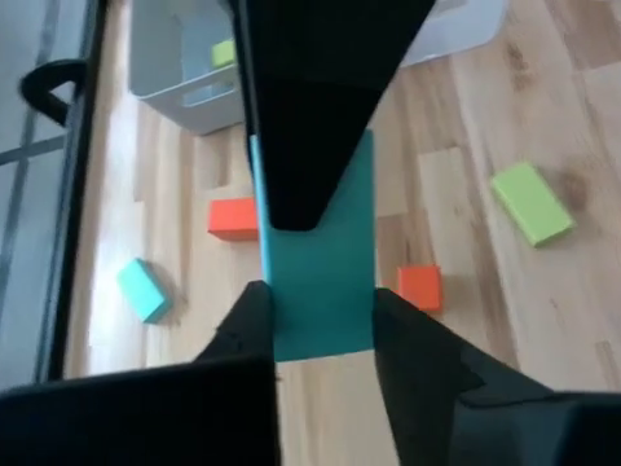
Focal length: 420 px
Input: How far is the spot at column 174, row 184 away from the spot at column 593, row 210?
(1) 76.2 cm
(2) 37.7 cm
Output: 2
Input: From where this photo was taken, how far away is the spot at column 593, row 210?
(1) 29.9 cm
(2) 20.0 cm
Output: 1
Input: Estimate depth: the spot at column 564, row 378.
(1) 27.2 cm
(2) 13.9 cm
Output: 1
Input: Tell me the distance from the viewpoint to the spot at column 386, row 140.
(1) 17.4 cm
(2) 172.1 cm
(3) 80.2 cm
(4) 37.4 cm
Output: 4
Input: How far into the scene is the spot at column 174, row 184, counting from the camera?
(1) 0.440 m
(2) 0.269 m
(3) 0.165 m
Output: 1
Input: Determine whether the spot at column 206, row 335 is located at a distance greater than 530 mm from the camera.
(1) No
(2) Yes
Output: 1
